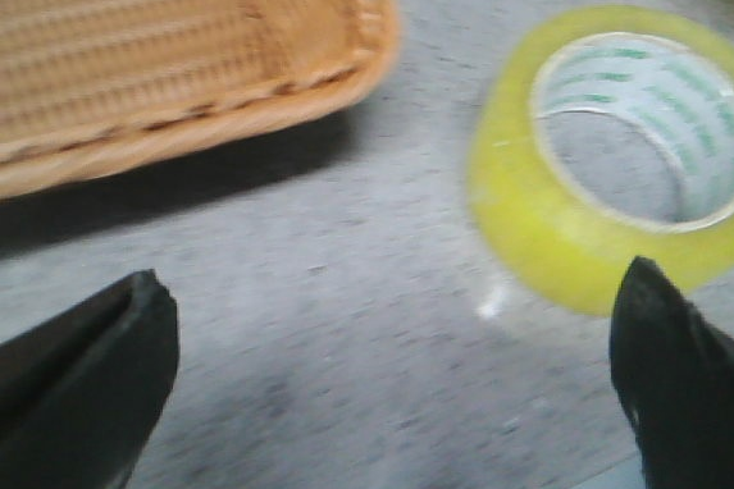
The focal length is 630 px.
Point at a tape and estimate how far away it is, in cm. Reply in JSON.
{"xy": [647, 68], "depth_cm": 24.9}
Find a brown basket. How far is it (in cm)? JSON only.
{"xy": [167, 32], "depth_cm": 26.1}
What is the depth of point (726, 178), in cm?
22.9
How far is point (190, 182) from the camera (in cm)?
24.0
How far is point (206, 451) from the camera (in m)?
0.20
